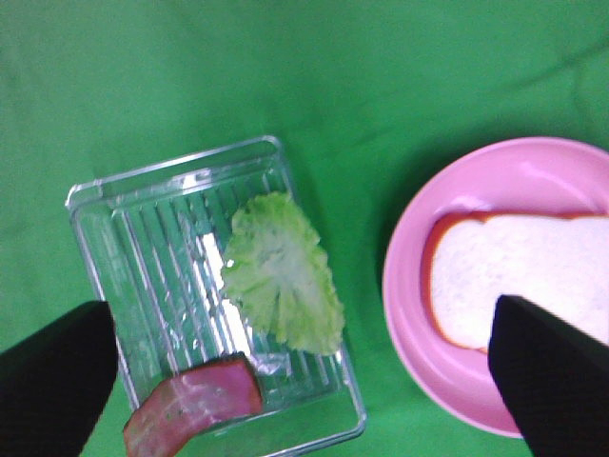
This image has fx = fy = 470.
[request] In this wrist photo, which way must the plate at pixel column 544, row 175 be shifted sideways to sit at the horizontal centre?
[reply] Left
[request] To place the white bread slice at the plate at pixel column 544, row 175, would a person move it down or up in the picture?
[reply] Up
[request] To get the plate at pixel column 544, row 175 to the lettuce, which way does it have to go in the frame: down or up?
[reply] Down
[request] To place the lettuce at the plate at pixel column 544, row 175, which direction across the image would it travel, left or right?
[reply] Right
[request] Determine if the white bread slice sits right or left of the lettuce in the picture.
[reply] Right
